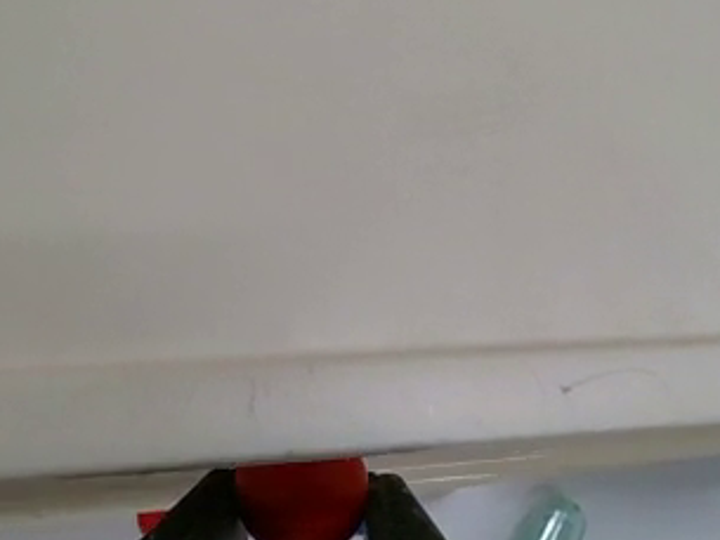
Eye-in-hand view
The 3D distance between pixel (612, 163) and pixel (527, 293) comes to 2.0 cm.
Ranking pixel (527, 293) and pixel (345, 491) by depth, the farther comes out as pixel (345, 491).
In this image, the depth of pixel (534, 305) is roughly 10.3 cm.
The distance from the camera to pixel (364, 425) is 9.4 cm.
Between pixel (190, 361) and pixel (612, 163), the one closer to the camera is pixel (190, 361).
